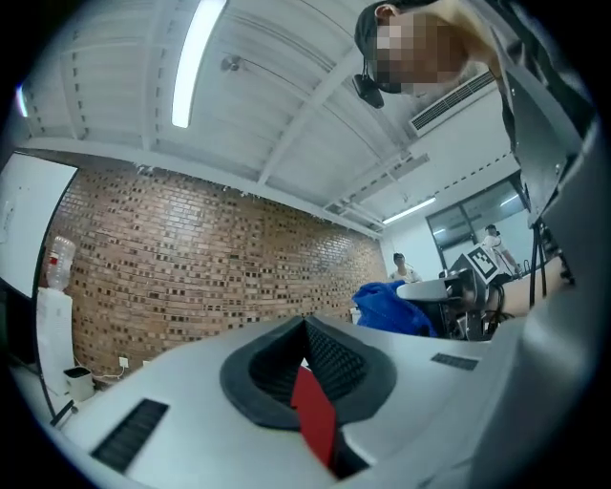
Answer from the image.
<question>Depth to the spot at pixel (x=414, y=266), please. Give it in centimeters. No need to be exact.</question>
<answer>About 346 centimeters from the camera.</answer>
